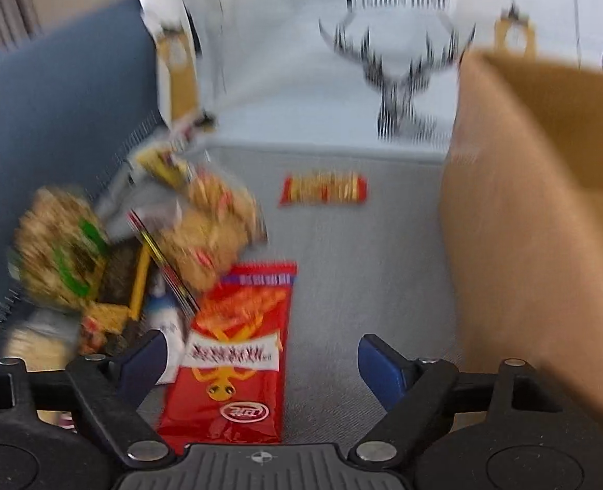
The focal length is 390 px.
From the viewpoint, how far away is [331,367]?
198 mm

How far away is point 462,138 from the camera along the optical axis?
0.731 feet

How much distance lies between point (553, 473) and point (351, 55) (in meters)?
0.448

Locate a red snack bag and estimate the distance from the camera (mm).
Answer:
(235, 357), 191 mm

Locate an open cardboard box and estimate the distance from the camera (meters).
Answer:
[541,232], 0.121 meters

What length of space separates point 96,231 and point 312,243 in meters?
0.152

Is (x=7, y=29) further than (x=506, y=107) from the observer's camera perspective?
Yes

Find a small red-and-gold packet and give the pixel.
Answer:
[322,190]

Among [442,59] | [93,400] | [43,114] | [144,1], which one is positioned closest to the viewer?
[93,400]

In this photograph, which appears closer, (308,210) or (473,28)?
(308,210)

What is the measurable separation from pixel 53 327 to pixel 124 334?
0.239 feet

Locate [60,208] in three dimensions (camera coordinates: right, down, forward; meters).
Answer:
(-0.155, -0.024, 0.216)

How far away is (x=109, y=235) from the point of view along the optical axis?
0.282m

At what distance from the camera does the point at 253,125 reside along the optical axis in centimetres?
39.6

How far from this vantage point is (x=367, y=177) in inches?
12.54

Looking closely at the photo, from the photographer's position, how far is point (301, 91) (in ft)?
1.401

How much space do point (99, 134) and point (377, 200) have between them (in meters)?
0.242

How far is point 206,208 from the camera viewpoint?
24.2 centimetres

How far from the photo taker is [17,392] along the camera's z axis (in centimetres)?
6.2

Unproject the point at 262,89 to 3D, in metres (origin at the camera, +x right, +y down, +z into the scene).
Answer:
(-0.044, -0.185, 0.437)
